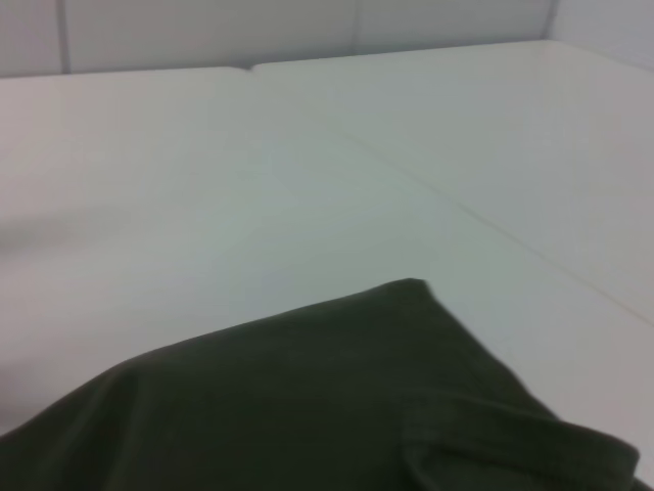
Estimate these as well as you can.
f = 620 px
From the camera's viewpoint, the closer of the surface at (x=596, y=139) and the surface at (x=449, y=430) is the surface at (x=449, y=430).
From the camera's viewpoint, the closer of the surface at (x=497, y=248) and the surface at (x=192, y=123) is the surface at (x=497, y=248).
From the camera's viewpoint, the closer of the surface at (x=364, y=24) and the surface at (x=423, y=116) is the surface at (x=423, y=116).
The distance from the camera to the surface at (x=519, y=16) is 103.0 cm.
